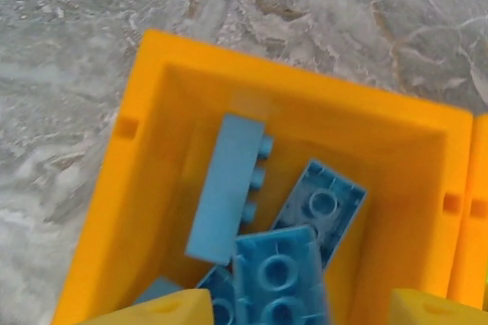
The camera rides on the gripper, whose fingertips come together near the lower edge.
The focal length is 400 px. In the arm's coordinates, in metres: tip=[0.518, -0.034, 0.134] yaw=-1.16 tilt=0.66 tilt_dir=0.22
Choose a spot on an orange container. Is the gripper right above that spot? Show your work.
Orange container: pixel (399, 146)
Spot straight below the gripper: (277, 286)
Error right in the image ≈ 0.052 m
Error up in the image ≈ 0.056 m
Image right, in the arm's axes = (cos(yaw), sin(yaw)) = (cos(-1.16), sin(-1.16)) = (0.399, -0.917)
Image up, in the arm's axes = (-sin(yaw), cos(yaw)) = (0.917, 0.399)
Move = error right × image right + error up × image up = 0.052 × (0.399, -0.917) + 0.056 × (0.917, 0.399) = (0.072, -0.025) m
New position = tip + move = (0.518, -0.034) + (0.072, -0.025) = (0.590, -0.059) m
Length of the move = √(0.072² + (-0.025)²) = 0.076 m
Lined up (within 0.02 m)? 0.076 ≥ 0.02, so no
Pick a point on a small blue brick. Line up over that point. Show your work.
Small blue brick: pixel (218, 282)
Spot straight below the gripper: (277, 286)
Error right in the image ≈ -0.023 m
Error up in the image ≈ -0.001 m
Image right, in the arm's axes = (cos(yaw), sin(yaw)) = (cos(-1.16), sin(-1.16)) = (0.399, -0.917)
Image up, in the arm's axes = (-sin(yaw), cos(yaw)) = (0.917, 0.399)
Move = error right × image right + error up × image up = -0.023 × (0.399, -0.917) + (-0.001) × (0.917, 0.399) = (-0.010, 0.021) m
New position = tip + move = (0.518, -0.034) + (-0.010, 0.021) = (0.508, -0.013) m
Length of the move = √((-0.010)² + 0.021²) = 0.023 m
Lined up before moving (within 0.02 m)? 0.023 ≥ 0.02, so no
